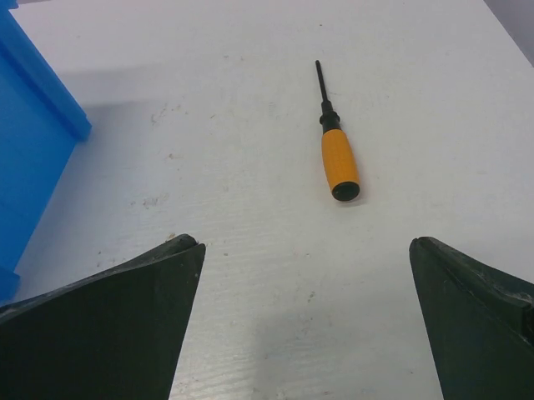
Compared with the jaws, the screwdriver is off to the right.
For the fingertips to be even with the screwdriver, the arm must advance 10 centimeters.
